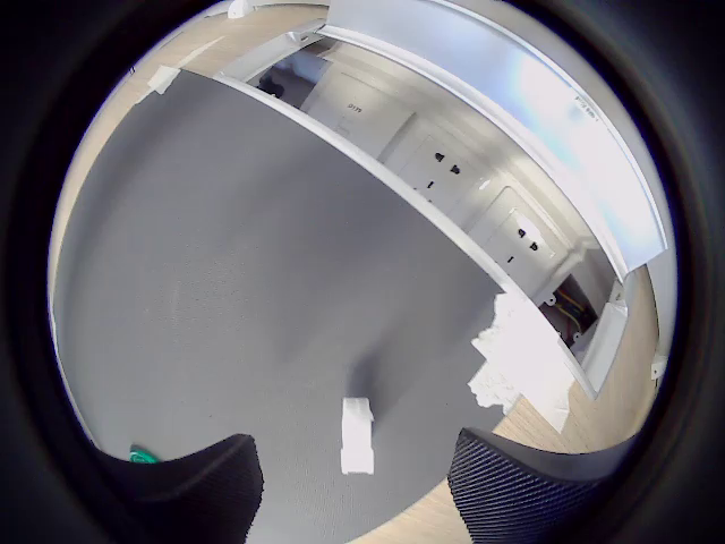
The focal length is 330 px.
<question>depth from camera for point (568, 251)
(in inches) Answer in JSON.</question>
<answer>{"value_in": 8.8}</answer>
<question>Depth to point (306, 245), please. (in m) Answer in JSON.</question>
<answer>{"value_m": 0.132}</answer>
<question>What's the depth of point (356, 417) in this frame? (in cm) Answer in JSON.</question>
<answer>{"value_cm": 11.0}</answer>
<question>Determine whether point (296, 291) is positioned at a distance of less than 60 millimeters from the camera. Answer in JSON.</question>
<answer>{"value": false}</answer>
